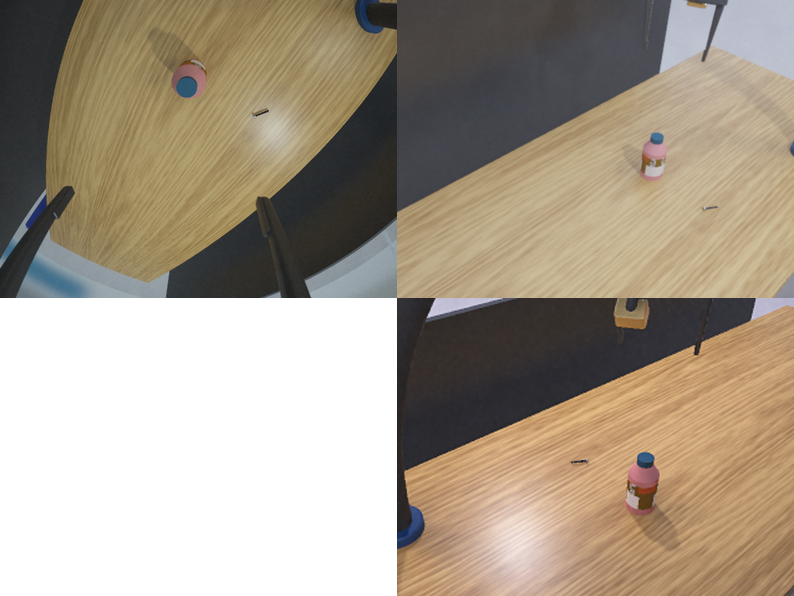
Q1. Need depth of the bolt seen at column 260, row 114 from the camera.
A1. Roughly 0.405 meters.

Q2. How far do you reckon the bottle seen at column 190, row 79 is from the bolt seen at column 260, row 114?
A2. Roughly 0.201 meters.

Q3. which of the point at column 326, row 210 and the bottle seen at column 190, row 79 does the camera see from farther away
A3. The point at column 326, row 210.

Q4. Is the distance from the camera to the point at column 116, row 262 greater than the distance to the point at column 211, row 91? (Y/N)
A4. Y.

